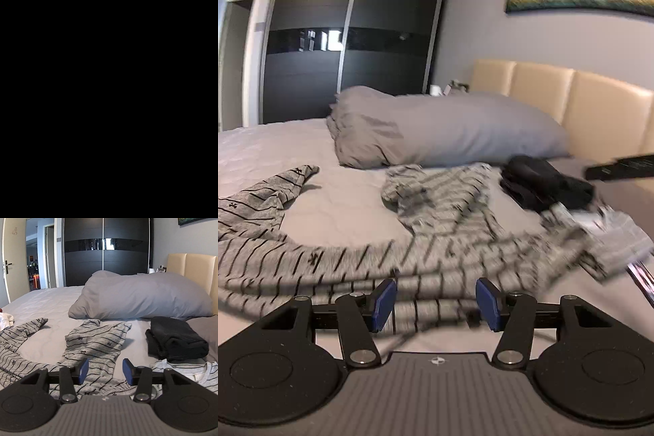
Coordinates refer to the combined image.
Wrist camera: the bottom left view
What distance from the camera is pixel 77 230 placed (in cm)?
185.1

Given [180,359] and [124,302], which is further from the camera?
[124,302]

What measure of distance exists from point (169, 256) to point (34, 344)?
1769mm

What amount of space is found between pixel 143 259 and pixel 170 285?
70.81 inches

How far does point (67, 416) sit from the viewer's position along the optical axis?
4.1 cm

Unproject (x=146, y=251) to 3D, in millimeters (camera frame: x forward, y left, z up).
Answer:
(2081, -734, 1480)

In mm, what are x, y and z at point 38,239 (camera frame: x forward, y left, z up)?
(2590, 2023, 2599)

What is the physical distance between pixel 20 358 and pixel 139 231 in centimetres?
262.8

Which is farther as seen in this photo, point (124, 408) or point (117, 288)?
point (117, 288)

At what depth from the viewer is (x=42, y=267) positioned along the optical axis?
305.7 cm

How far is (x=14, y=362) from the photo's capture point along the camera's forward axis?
0.34m

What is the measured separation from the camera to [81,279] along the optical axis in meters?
2.37

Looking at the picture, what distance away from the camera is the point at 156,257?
1986 mm

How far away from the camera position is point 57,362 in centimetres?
42.1

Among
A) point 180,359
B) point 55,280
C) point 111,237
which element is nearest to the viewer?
point 180,359

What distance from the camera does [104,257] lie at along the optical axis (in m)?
2.15

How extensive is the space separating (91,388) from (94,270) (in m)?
2.38
